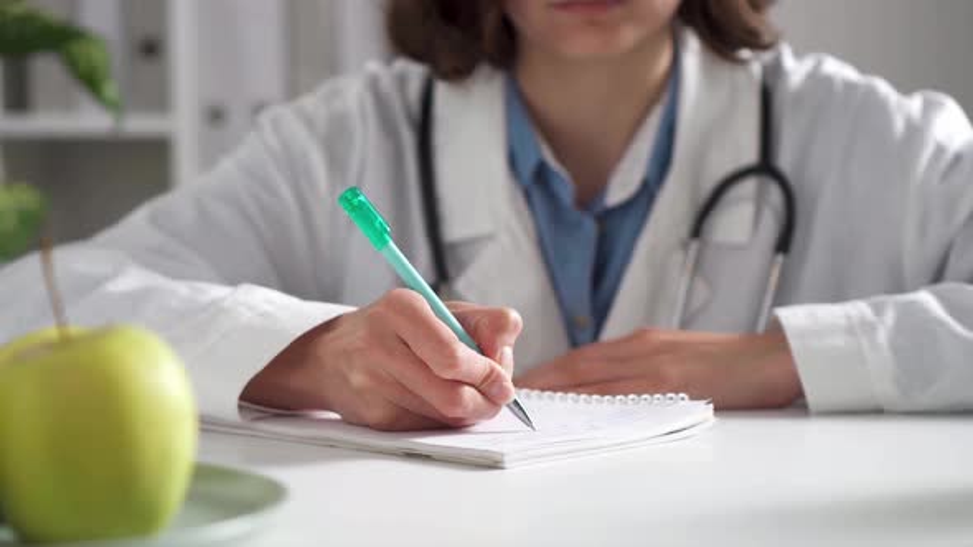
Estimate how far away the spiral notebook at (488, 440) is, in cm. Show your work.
Opposite edges: (202, 428), (713, 405)
Actual size ≈ 32.9 cm
Size in pixels = √((713 − 202)² + (428 − 405)²) = 512 px
Focal length ≈ 1370 px
Distance from the camera = focal length × actual size ÷ size in pixels = 1370 × 32.9 ÷ 512 = 88.0 cm
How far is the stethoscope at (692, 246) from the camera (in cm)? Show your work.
Opposite edges: (421, 201), (796, 206)
Actual size ≈ 39.3 cm
Size in pixels = √((796 − 421)² + (206 − 201)²) = 375 px
Distance from the camera = focal length × actual size ÷ size in pixels = 1370 × 39.3 ÷ 375 = 143.6 cm
